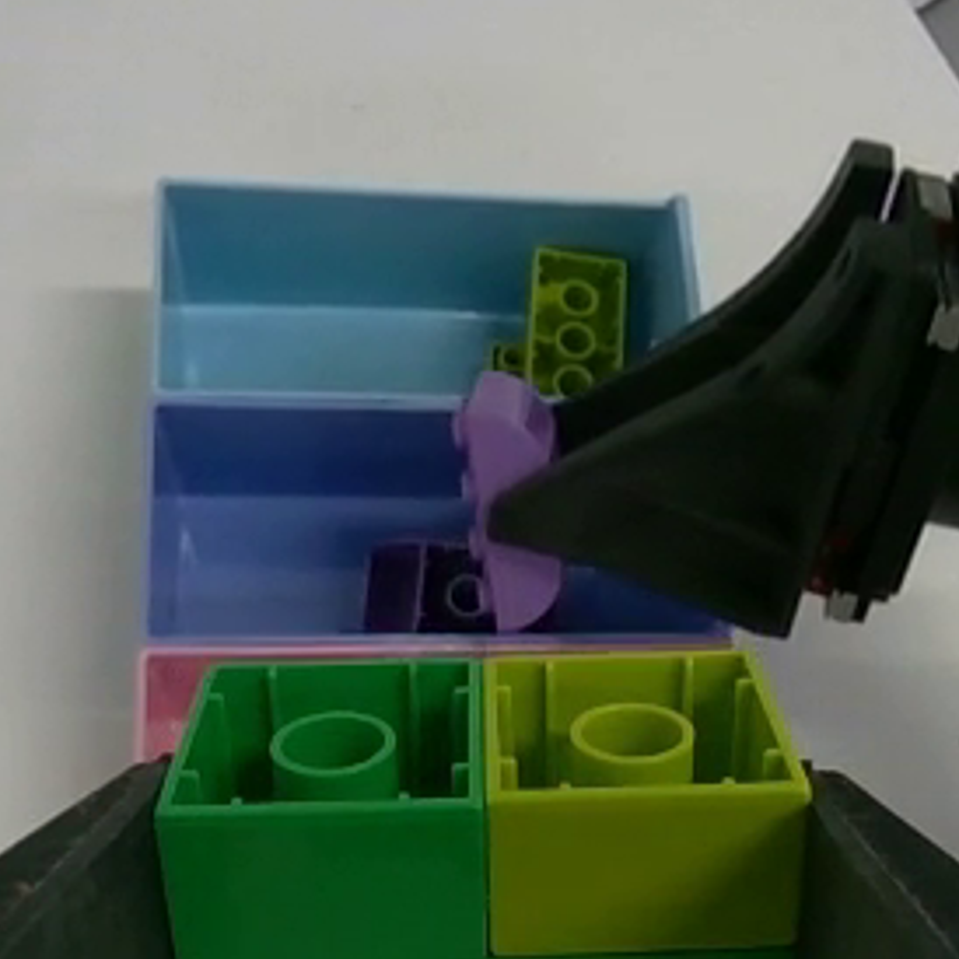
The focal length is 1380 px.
Operator: In a horizontally mirrored copy of this shot, the lego block at column 645, row 778 sits on which side of the two-brick block at column 379, row 824, right or left?
Robot: left
Operator: In Hebrew reading order, which of the two-brick block at column 379, row 824 or the lego block at column 645, row 778 would be read last?
Robot: the two-brick block
